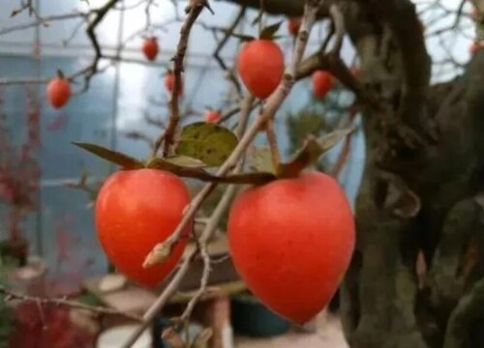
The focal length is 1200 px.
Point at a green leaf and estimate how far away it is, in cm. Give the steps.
Position in the image: (207, 175)
Opposite edges: (147, 165), (275, 179)
Apparent size = √((275 - 147)² + (179 - 165)²) = 129 px
Real size ≈ 3.6 cm
Depth = focal length × real size / apparent size = 1200 × 3.6 / 129 = 33.5 cm
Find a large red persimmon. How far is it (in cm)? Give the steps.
Position in the image: (292, 243)
Opposite edges: (288, 318), (300, 175)
Apparent size = √((300 - 288)² + (318 - 175)²) = 144 px
Real size ≈ 4.0 cm
Depth = focal length × real size / apparent size = 1200 × 4.0 / 144 = 33.3 cm
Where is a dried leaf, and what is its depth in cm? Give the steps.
Position in the image: (311, 153)
Opposite edges: (277, 175), (352, 129)
Apparent size = √((352 - 277)² + (175 - 129)²) = 88 px
Real size ≈ 2.5 cm
Depth = focal length × real size / apparent size = 1200 × 2.5 / 88 = 34.1 cm
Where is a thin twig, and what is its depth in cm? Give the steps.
Position in the image: (272, 143)
Opposite edges: (269, 120), (276, 167)
Apparent size = √((276 - 269)² + (167 - 120)²) = 48 px
Real size ≈ 1.4 cm
Depth = focal length × real size / apparent size = 1200 × 1.4 / 48 = 35.0 cm
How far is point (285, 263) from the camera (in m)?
0.33
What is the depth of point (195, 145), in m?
0.37
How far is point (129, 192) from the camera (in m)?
0.35
